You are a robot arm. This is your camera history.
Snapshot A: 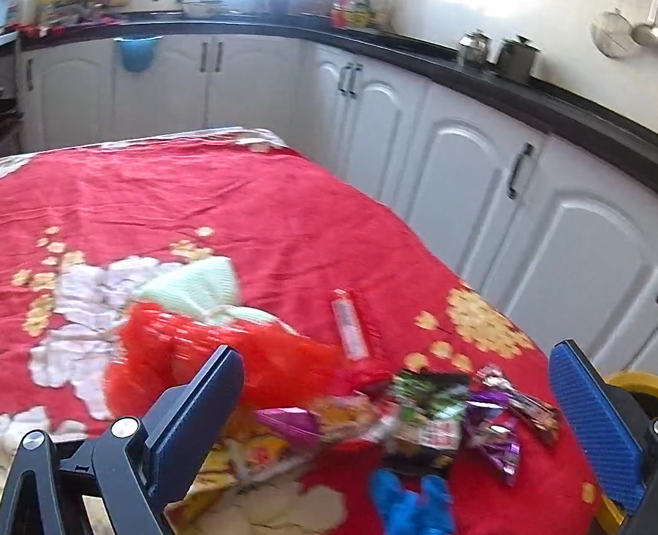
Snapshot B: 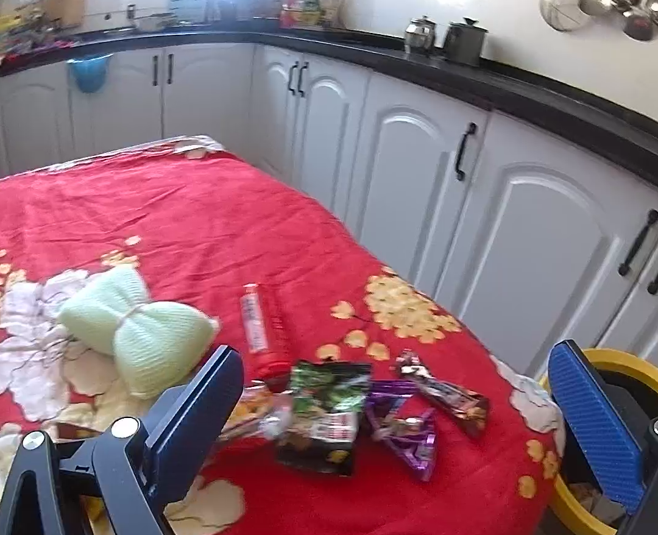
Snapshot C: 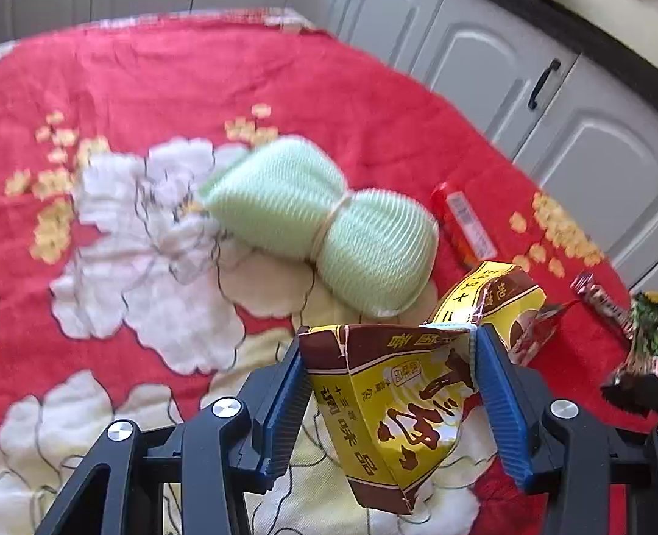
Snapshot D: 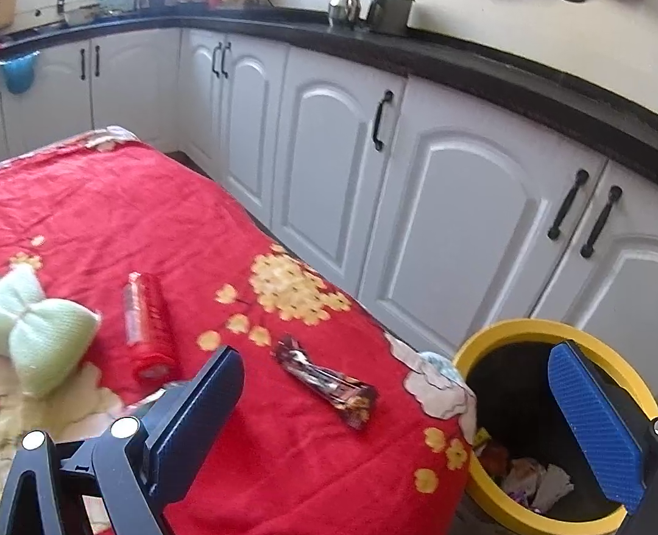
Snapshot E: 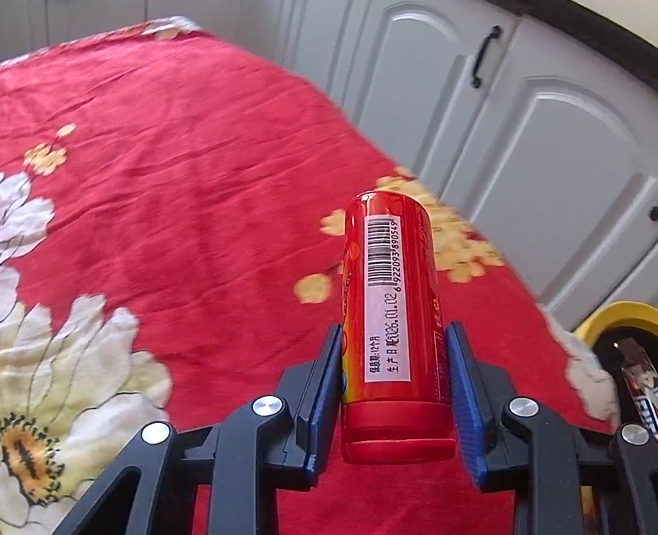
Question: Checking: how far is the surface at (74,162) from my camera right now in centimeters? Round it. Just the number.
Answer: 22

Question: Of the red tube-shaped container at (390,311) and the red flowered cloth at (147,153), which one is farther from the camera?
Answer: red flowered cloth

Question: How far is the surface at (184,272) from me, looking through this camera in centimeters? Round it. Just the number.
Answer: 18

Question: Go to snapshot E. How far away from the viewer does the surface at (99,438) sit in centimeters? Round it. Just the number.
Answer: 12

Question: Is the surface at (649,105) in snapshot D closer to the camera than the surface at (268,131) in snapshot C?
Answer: No

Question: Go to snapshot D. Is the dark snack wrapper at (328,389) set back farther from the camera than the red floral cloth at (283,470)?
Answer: Yes

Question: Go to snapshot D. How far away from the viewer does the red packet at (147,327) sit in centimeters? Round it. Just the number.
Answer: 24

